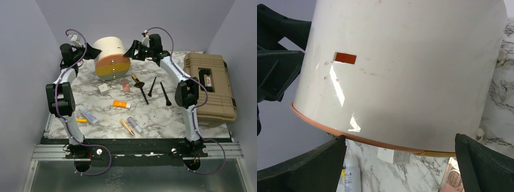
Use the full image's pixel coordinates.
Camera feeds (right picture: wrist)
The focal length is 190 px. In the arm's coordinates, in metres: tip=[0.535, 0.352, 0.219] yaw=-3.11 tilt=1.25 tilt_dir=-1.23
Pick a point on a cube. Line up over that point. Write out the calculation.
Cube: pixel (392, 154)
Going straight down, the gripper lands at: (403, 138)
Offset right in the image ≈ -0.189 m
Offset up in the image ≈ -0.001 m
Image right, in the arm's axes = (cos(yaw), sin(yaw)) = (cos(-3.11), sin(-3.11)) = (-1.000, -0.032)
Image up, in the arm's axes = (-sin(yaw), cos(yaw)) = (0.032, -1.000)
Move = offset right × image right + offset up × image up = -0.189 × (-1.000, -0.032) + (-0.001) × (0.032, -1.000) = (0.189, 0.007) m
New position = tip + move = (0.535, 0.352) + (0.189, 0.007) = (0.724, 0.359) m
Distance to move = √(0.189² + 0.007²) = 0.189 m
Already lined up (within 0.02 m)? 0.189 ≥ 0.02, so no
